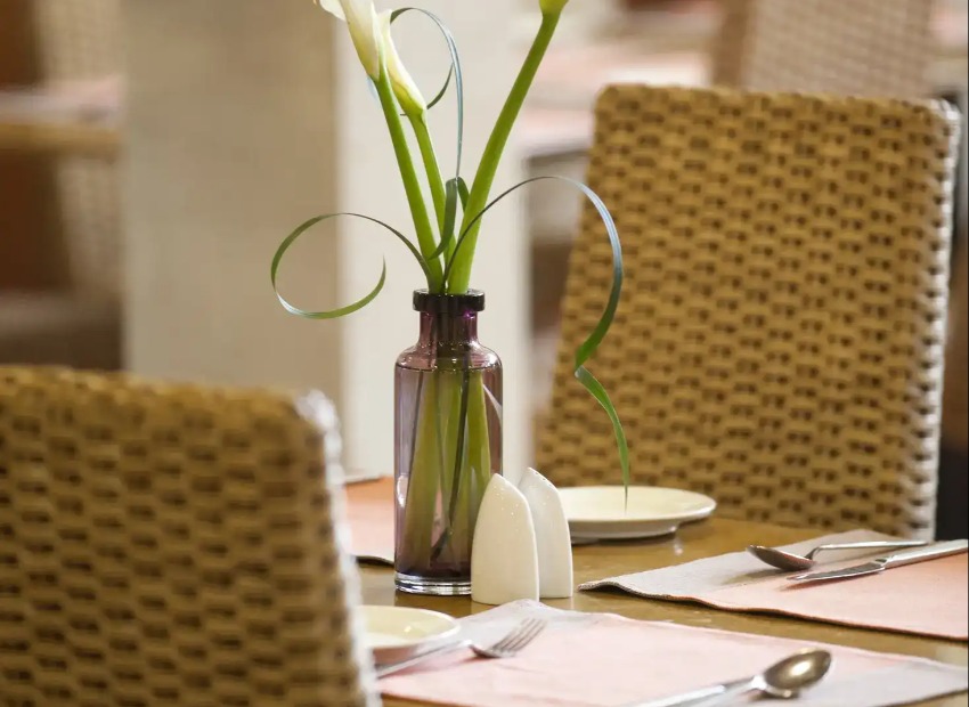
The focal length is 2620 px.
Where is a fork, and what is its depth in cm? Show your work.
Position in the image: (480, 651)
Endpoints: (376, 672), (544, 627)
Size in pixels = √((544 - 376)² + (672 - 627)²) = 174 px
Actual size ≈ 11.0 cm
Distance = focal length × actual size / size in pixels = 2620 × 11.0 / 174 = 165.6 cm
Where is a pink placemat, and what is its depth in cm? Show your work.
Position in the image: (822, 602)
Endpoints: (583, 585), (966, 599)
Size in pixels = √((966 - 583)² + (599 - 585)²) = 383 px
Actual size ≈ 26.3 cm
Distance = focal length × actual size / size in pixels = 2620 × 26.3 / 383 = 179.9 cm
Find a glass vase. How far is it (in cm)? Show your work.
Position in the image: (442, 444)
Endpoints: (433, 592), (454, 295)
Size in pixels = √((454 - 433)² + (592 - 295)²) = 298 px
Actual size ≈ 20.2 cm
Distance = focal length × actual size / size in pixels = 2620 × 20.2 / 298 = 177.6 cm
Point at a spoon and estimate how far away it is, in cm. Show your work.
Position in the image: (808, 559)
Endpoints: (749, 552), (927, 543)
Size in pixels = √((927 - 749)² + (552 - 543)²) = 178 px
Actual size ≈ 12.6 cm
Distance = focal length × actual size / size in pixels = 2620 × 12.6 / 178 = 185.5 cm
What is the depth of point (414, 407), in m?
1.780
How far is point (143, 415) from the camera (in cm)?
139.8
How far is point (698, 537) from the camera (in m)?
1.985
